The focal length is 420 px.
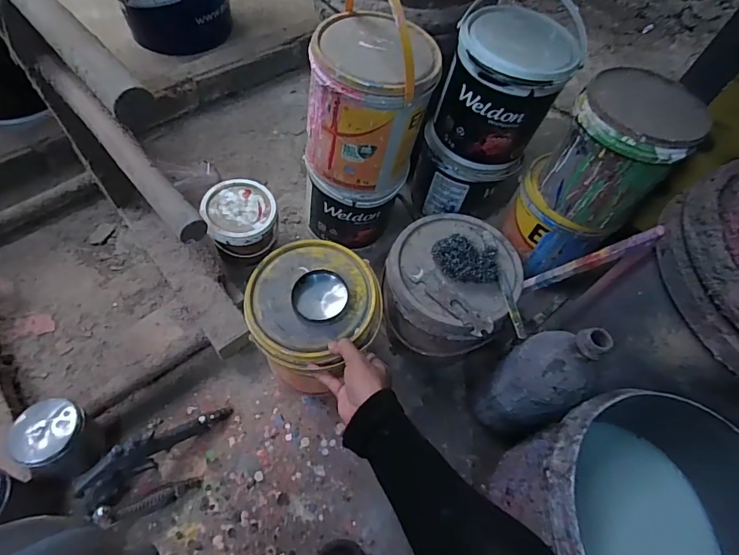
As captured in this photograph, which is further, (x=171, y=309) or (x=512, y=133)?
(x=171, y=309)

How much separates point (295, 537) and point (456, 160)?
2.081 ft

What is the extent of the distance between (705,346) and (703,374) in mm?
55

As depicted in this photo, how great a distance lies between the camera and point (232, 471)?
0.652 metres

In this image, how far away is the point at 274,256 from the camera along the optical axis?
0.603 metres

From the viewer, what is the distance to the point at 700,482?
21.55 inches

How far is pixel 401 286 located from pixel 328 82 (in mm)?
286

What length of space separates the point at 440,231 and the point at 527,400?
0.855 ft

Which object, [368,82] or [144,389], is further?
[144,389]

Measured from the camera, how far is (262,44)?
3.387ft

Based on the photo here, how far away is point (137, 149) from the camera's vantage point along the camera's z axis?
445 mm

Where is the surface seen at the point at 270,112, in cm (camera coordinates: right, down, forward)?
(-24.7, -41.5, 102.9)

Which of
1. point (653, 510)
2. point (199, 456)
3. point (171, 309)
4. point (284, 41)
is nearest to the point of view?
point (653, 510)

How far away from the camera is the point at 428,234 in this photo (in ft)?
2.097

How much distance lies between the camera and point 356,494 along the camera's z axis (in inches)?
25.64

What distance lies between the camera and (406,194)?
921 millimetres

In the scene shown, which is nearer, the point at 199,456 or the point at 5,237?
the point at 199,456

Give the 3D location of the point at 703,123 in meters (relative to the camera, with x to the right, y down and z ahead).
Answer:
(0.436, -0.202, 0.555)

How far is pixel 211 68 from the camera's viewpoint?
968mm

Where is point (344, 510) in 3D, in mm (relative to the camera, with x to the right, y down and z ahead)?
(-38, 340, 642)

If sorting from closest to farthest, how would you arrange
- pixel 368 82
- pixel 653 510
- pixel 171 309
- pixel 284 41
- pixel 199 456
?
pixel 368 82 < pixel 653 510 < pixel 199 456 < pixel 171 309 < pixel 284 41

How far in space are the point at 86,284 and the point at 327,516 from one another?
22.87 inches

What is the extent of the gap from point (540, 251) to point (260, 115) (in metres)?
0.726
